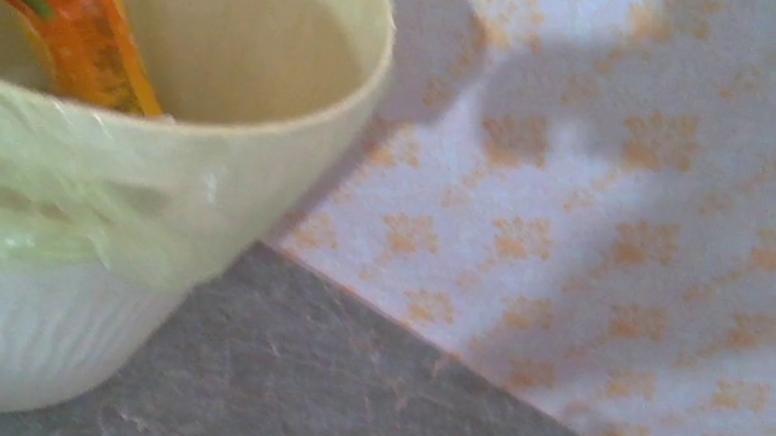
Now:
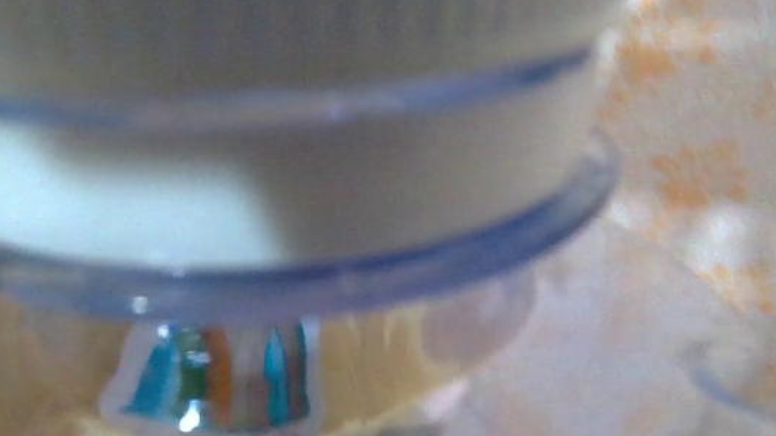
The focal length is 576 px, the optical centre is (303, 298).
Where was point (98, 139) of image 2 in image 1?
out of view
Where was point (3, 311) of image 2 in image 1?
out of view
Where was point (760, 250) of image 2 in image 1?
[698, 99]
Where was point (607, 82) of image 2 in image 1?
out of view
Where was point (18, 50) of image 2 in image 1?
out of view
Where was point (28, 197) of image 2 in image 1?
out of view
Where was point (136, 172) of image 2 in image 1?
out of view
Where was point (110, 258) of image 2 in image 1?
out of view
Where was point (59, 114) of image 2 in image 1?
out of view
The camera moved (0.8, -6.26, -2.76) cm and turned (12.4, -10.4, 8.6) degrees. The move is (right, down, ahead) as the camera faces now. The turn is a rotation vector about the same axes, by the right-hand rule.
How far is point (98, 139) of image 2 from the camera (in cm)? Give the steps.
Same point in image 1: out of view, so can't triangulate
Depth ≈ 17.6 cm
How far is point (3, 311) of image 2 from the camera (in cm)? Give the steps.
Same point in image 1: out of view, so can't triangulate
Depth ≈ 17.3 cm
